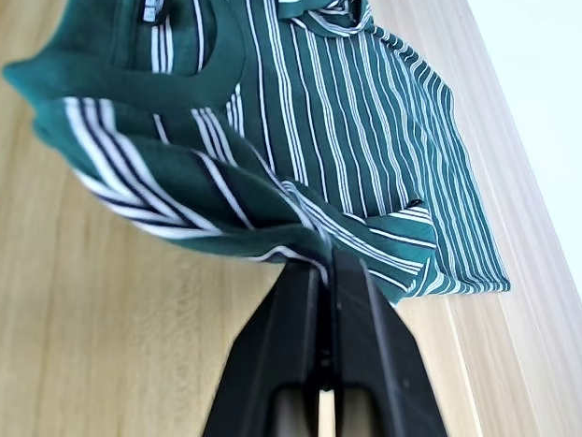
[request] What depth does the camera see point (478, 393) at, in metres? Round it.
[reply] 0.26
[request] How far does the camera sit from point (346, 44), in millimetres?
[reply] 284
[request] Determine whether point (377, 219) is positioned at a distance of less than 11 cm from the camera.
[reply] No.
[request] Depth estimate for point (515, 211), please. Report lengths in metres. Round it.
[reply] 0.47
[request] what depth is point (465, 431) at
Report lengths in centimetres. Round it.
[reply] 24
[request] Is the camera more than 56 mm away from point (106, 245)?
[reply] Yes.
